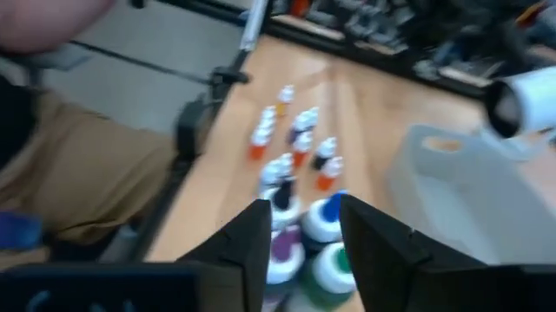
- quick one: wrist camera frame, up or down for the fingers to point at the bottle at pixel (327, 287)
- Down, in its own frame.
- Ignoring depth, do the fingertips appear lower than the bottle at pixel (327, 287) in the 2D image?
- No.
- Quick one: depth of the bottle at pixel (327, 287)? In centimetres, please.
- About 17.2 cm.
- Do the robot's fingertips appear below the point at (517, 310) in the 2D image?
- No.
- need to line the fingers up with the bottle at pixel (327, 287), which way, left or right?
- Going by the photo, right.
